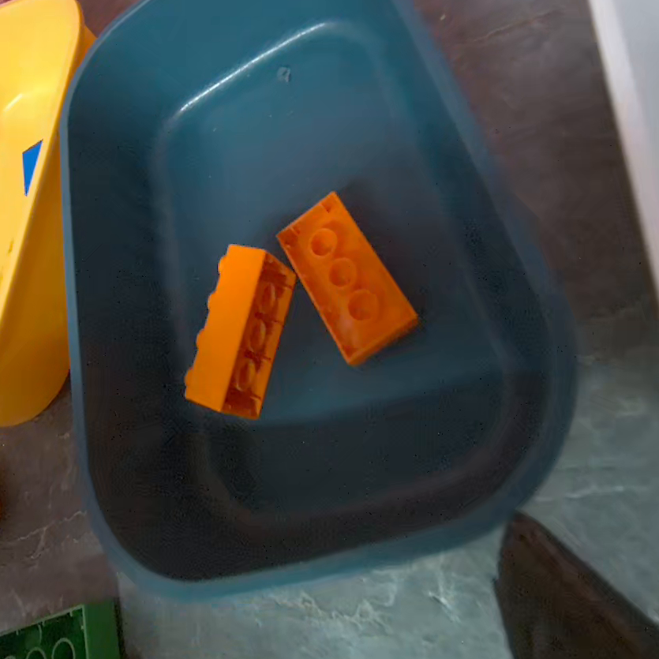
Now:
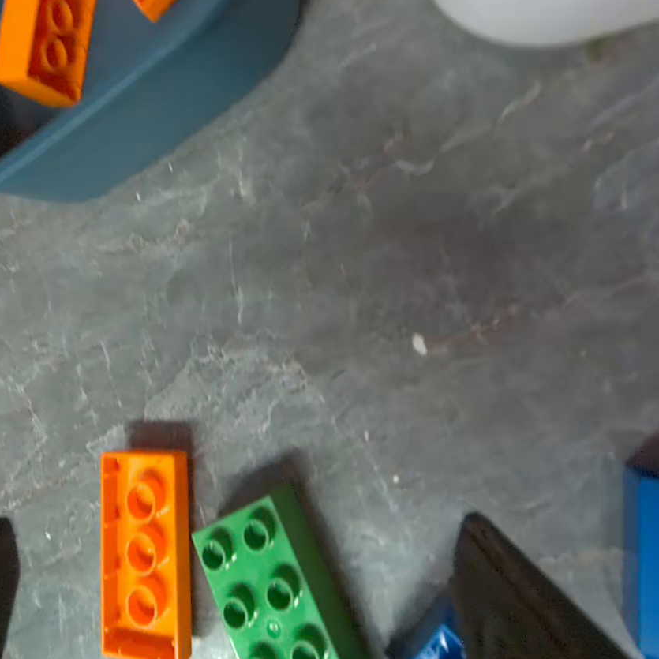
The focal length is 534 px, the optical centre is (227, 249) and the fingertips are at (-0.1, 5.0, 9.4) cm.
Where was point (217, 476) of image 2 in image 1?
out of view
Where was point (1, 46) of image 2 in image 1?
[197, 371]
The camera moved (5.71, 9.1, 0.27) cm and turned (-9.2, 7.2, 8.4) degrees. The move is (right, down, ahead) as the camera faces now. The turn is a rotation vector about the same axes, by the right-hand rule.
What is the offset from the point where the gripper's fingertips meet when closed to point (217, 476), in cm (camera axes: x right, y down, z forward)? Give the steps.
In image 1: out of view, so can't triangulate
Depth ≈ 19.3 cm
Right of the camera ≈ -0.4 cm
Down from the camera ≈ 7.7 cm
Offset = (right, down, depth) - fingertips = (-0.4, 7.7, 19.3) - (-0.1, 5.0, 9.4) = (-0.3, 2.7, 9.9) cm
Is that point where the fingertips would close? no
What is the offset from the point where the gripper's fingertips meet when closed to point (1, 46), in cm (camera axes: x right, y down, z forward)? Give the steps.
In image 1: (197, 371)
Lens distortion: small, but non-square pixels can throw off triangulation
Depth ≈ 21.7 cm
Right of the camera ≈ -9.2 cm
Down from the camera ≈ -7.7 cm
Offset = (right, down, depth) - fingertips = (-9.2, -7.7, 21.7) - (-0.1, 5.0, 9.4) = (-9.1, -12.7, 12.3) cm
Is that point where the fingertips would close? no
